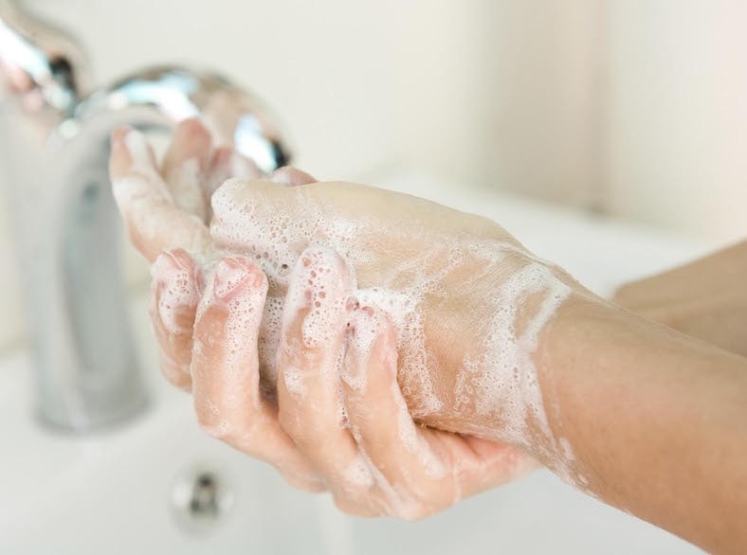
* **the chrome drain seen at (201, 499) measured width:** 28 millimetres
